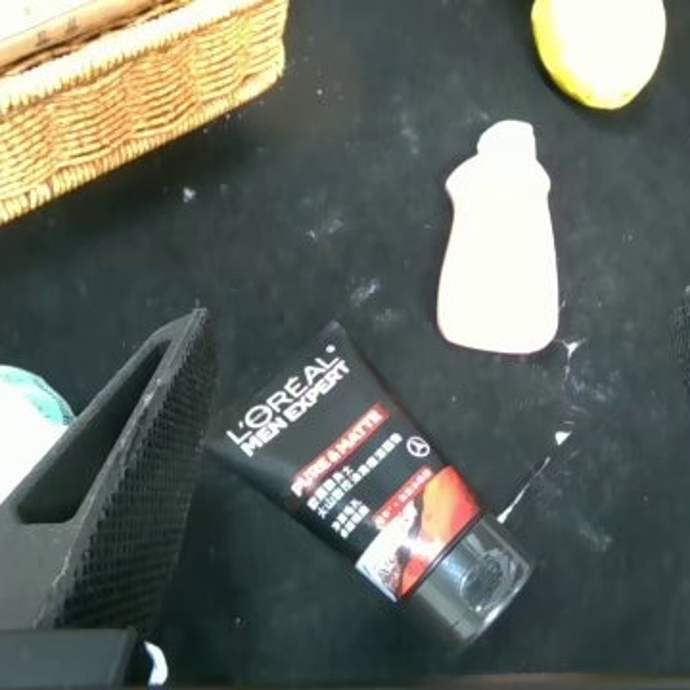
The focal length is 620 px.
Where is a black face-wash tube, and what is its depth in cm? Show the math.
Pixel: (322, 441)
Endpoints: (271, 381), (482, 632)
Apparent size = sqrt((482 - 271)**2 + (632 - 381)**2) = 328 px
Physical size ~ 12.3 cm
Depth = focal length * physical size / apparent size = 620 * 12.3 / 328 = 23.2 cm
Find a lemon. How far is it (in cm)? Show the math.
Pixel: (600, 37)
Endpoints: (539, 54), (660, 54)
Apparent size = 660 - 539 = 121 px
Physical size ~ 6.3 cm
Depth = focal length * physical size / apparent size = 620 * 6.3 / 121 = 32.3 cm
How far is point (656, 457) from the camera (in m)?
0.297
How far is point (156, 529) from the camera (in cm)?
8.9
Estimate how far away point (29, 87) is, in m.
0.198
